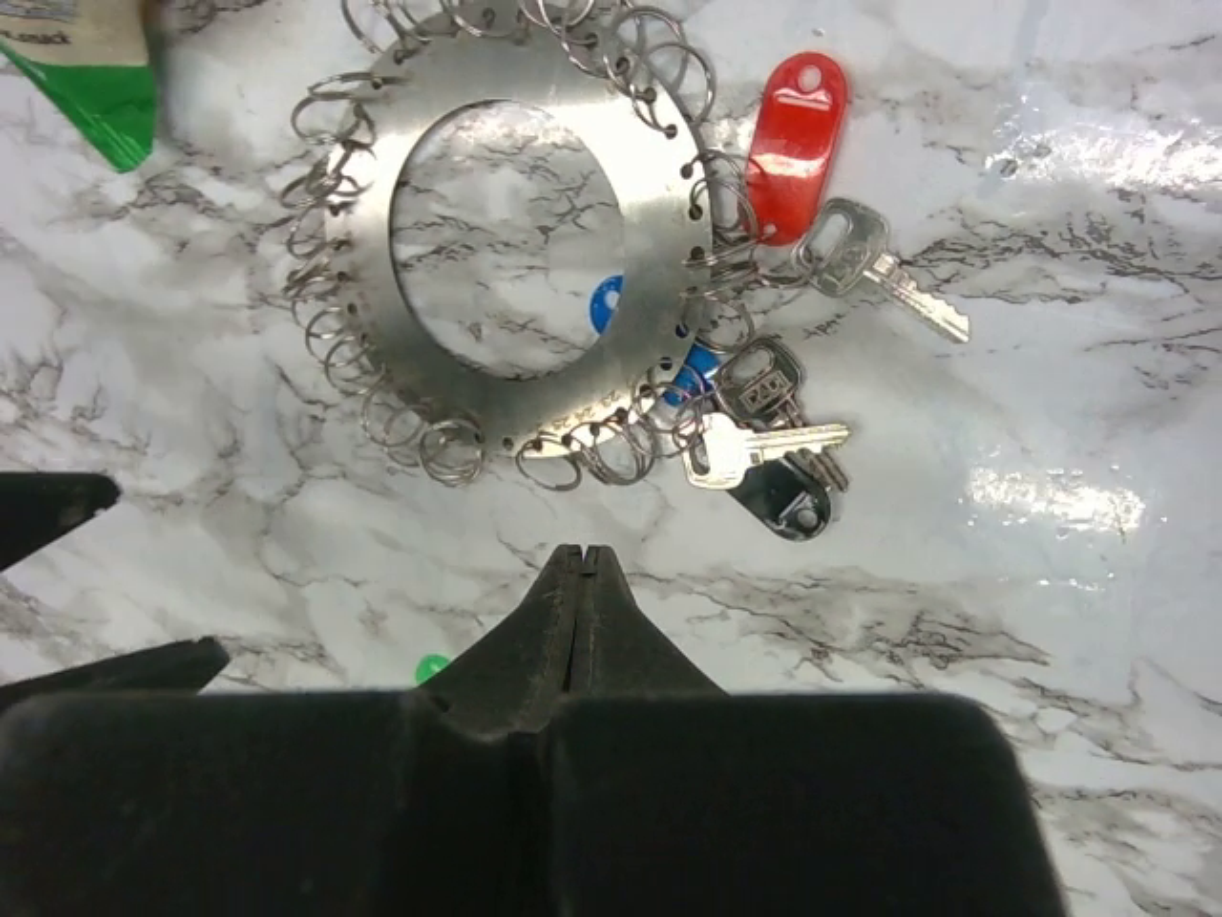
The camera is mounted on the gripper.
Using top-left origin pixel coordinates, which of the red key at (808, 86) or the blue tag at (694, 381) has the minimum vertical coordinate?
the red key

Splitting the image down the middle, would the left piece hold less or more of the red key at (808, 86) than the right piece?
less

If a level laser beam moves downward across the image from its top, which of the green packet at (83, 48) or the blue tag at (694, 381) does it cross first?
the green packet

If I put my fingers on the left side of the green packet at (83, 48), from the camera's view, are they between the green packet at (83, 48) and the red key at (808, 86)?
no

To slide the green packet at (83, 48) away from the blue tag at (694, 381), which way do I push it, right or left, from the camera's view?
left

